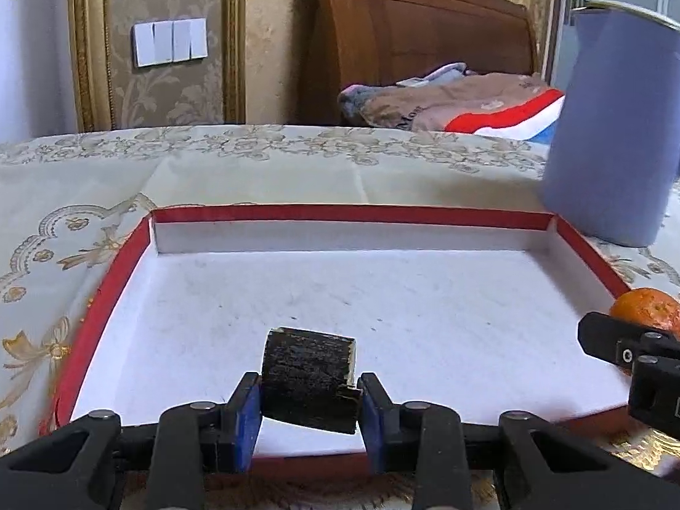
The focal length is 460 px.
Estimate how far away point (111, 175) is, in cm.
44.6
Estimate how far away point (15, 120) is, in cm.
74.4
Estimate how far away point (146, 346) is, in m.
0.242
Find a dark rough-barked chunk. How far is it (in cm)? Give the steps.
Location: (308, 381)
Edge pixels: (304, 426), (318, 332)
Span in the image = √((318 − 304)² + (426 − 332)²) = 95 px
Physical span ≈ 3.1 cm
Depth = focal length × physical span / span in the image = 460 × 3.1 / 95 = 15.0 cm
